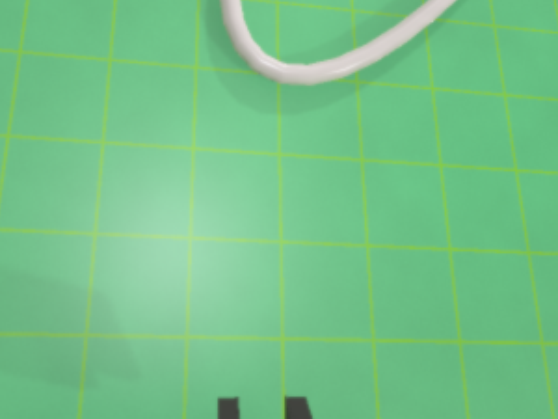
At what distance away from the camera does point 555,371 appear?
194mm

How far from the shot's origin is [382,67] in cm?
19.9

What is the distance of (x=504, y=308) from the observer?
19.3 centimetres

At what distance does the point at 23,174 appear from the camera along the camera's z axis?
16.0 cm

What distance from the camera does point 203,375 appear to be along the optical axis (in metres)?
0.164

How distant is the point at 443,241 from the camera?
0.192 m
